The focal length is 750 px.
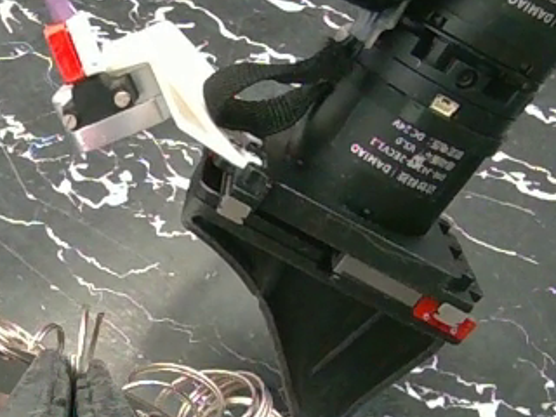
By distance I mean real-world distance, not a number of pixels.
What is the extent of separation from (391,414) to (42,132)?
24.5cm

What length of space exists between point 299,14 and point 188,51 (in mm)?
252

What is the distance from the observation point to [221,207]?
0.794ft

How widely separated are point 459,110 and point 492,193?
183 millimetres

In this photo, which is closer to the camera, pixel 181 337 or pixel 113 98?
pixel 113 98

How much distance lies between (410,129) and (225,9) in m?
0.289

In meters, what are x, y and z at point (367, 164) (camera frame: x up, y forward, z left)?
(0.013, 0.247, -0.026)

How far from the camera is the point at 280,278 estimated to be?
275 millimetres

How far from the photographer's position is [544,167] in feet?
1.408

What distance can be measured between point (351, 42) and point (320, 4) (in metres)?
0.262

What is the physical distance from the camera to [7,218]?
0.387m

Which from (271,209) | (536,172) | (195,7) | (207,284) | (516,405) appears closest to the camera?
(271,209)

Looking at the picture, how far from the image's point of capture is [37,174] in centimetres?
40.8

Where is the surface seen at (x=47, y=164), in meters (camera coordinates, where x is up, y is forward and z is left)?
(0.026, 0.413, 0.129)

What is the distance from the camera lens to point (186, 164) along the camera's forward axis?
41.8 centimetres

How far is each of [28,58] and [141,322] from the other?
0.211 meters

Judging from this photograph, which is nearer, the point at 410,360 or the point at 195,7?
the point at 410,360

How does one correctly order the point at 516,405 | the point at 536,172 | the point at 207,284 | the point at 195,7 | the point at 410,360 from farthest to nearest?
the point at 195,7
the point at 536,172
the point at 207,284
the point at 516,405
the point at 410,360

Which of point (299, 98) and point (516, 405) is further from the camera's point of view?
point (516, 405)

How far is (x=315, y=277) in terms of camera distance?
27.9 cm

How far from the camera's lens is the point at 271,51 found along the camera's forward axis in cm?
47.8

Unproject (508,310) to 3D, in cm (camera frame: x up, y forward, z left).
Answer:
(-4.7, 37.3, -10.1)

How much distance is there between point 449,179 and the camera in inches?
10.03
